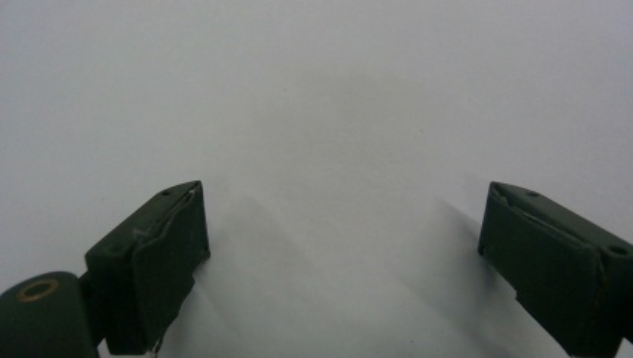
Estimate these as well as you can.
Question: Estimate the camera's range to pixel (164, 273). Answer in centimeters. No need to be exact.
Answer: Its depth is about 7 centimeters.

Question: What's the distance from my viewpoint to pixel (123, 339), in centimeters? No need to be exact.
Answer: 6 centimeters or so.

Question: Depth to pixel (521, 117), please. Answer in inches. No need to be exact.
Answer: I'd estimate 5 inches.

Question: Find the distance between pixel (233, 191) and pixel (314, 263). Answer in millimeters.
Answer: About 36 millimeters.

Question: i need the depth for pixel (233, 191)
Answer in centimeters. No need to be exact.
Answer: I'd say 11 centimeters.

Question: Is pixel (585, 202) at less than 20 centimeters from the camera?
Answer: Yes

